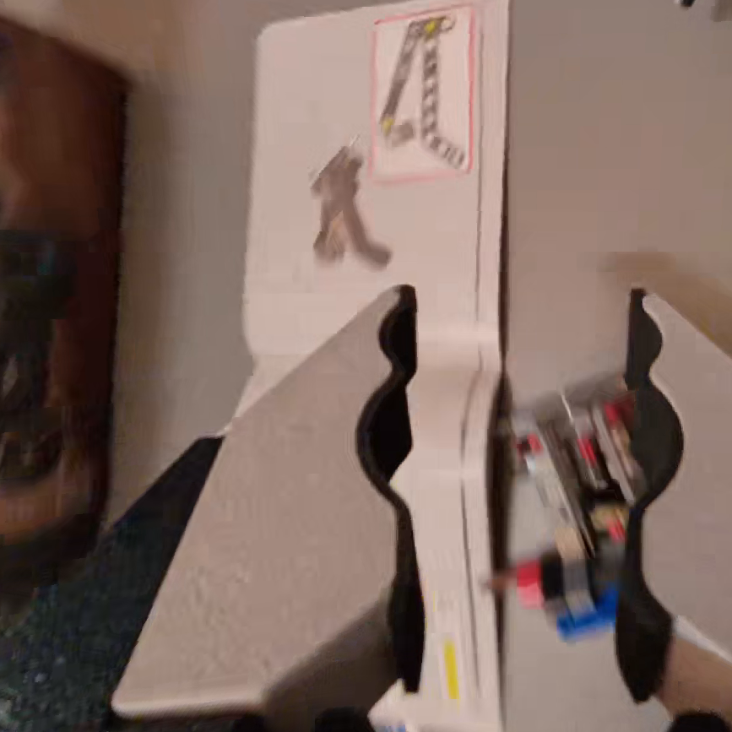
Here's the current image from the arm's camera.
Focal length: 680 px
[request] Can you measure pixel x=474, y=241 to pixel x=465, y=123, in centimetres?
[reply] 4.4 centimetres
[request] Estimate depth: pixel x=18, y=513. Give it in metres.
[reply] 0.296 metres
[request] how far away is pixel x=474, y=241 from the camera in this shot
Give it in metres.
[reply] 0.240 metres
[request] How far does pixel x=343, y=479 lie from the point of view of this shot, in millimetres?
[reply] 90 millimetres
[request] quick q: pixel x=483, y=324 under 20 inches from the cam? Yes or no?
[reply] yes
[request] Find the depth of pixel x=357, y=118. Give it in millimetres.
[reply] 267 millimetres
